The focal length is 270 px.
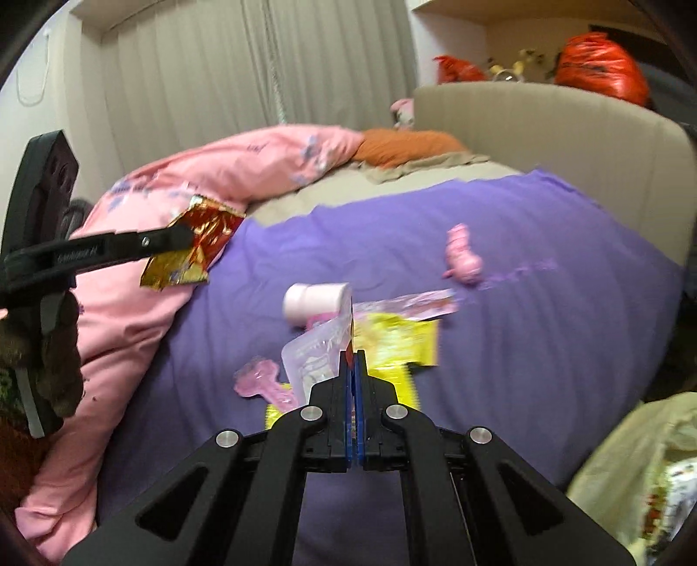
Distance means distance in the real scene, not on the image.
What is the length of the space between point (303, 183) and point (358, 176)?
0.17m

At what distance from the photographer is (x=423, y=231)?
442 mm

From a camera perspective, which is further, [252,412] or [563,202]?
[563,202]

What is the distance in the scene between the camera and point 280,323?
1.055 ft

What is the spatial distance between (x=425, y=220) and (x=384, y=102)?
192.9 cm

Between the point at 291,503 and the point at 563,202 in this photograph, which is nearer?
the point at 291,503

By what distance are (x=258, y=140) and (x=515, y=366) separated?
81.8 centimetres

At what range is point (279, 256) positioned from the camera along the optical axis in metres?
0.44

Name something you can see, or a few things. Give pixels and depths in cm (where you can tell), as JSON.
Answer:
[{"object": "trash bag", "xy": [640, 475]}, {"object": "pink wrapper", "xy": [257, 379], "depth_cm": 25.2}, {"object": "pink quilt", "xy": [174, 191], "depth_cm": 43.7}, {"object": "clear plastic pouch", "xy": [310, 355]}, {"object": "pink cup", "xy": [316, 300], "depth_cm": 28.6}, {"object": "pink toy", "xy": [465, 257], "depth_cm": 31.9}]

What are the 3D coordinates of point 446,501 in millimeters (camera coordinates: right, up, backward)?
(21, -46, -43)

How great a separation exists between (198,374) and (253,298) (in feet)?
0.46

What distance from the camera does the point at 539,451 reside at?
146mm

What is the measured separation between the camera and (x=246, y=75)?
4.530ft

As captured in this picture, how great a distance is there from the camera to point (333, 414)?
8.2 centimetres

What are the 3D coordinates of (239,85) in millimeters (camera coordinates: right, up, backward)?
(-795, 1507, -1413)

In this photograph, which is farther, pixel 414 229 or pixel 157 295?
pixel 414 229

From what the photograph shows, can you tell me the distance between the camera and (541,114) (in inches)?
21.26

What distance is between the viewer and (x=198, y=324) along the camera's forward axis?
0.34m
